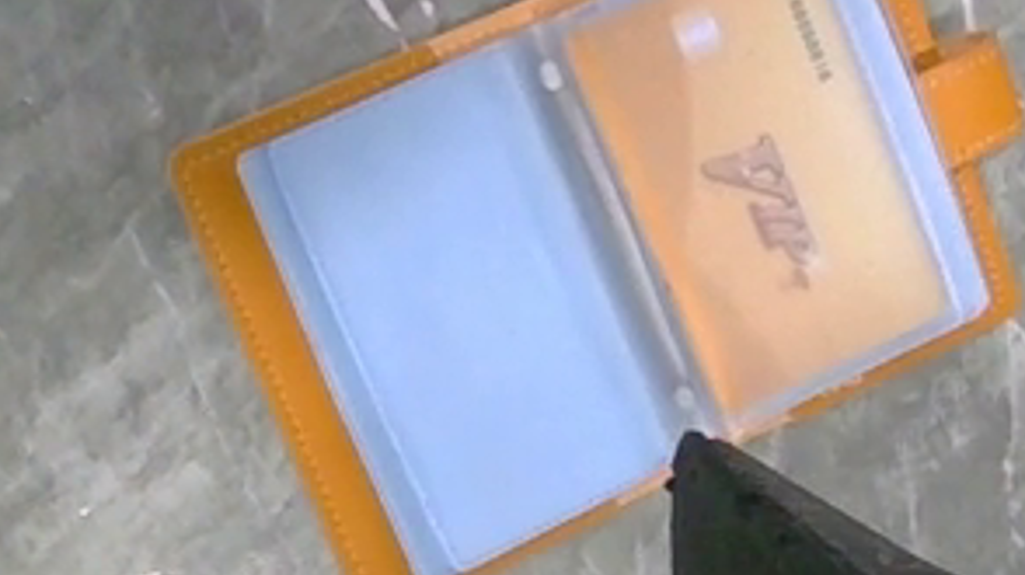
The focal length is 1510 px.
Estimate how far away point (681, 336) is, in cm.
30.7
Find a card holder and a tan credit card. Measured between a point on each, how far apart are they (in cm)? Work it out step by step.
Card holder: pixel (535, 277), depth ~ 30.3 cm
Tan credit card: pixel (719, 81), depth ~ 30.2 cm
Gap across the image ~ 5.4 cm
Depth gap = 30.3 - 30.2 = 0.1 cm
Straight-line distance = sqrt(gap across the image**2 + depth gap**2) = sqrt(5.4**2 + 0.1**2) = 5.4 cm
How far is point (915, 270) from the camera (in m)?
0.311
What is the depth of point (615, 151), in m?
0.302
